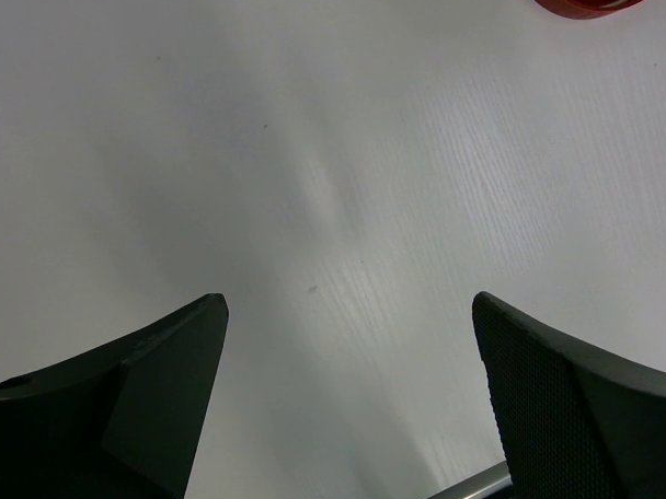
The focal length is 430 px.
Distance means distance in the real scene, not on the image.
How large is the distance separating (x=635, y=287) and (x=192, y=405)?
0.330 meters

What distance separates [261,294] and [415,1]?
0.674 feet

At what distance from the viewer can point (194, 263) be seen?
0.271m

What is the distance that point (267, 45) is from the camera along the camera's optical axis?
251 millimetres

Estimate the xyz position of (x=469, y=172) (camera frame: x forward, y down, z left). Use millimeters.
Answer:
(281, -51, -90)

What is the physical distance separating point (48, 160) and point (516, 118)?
11.36 inches

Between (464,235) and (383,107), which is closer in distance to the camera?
(383,107)

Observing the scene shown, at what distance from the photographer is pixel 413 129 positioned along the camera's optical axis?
27.0cm

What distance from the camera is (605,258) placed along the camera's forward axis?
1.002 feet

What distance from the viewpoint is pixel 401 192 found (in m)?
0.278

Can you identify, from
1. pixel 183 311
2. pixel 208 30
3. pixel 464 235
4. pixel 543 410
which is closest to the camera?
pixel 543 410

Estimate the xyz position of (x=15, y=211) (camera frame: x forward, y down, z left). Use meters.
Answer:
(0.252, -0.022, 0.186)

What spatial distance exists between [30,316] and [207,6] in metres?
0.215

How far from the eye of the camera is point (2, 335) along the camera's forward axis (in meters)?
0.265

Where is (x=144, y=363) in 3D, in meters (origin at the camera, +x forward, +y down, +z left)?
(0.093, 0.025, 0.041)

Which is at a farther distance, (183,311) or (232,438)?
(232,438)

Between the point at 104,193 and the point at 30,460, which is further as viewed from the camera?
the point at 104,193

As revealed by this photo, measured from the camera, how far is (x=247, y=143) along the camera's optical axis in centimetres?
26.0

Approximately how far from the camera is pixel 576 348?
0.091 m

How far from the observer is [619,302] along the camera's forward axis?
31.4 centimetres

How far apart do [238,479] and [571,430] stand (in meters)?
0.282

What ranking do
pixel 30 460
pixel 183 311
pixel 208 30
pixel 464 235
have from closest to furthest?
pixel 30 460, pixel 183 311, pixel 208 30, pixel 464 235

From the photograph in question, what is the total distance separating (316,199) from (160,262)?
10.4 centimetres
